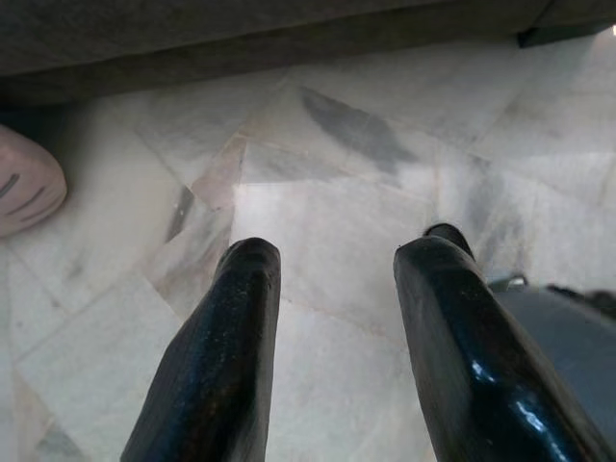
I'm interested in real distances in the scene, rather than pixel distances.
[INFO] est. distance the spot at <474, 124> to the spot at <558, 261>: 25.0 cm
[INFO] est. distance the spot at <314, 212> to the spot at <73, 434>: 57.2 cm
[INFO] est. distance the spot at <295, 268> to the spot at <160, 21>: 39.5 cm
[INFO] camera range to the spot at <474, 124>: 63.1 cm
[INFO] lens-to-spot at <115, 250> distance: 69.7 cm
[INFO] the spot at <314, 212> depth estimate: 65.2 cm
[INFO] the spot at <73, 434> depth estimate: 68.1 cm
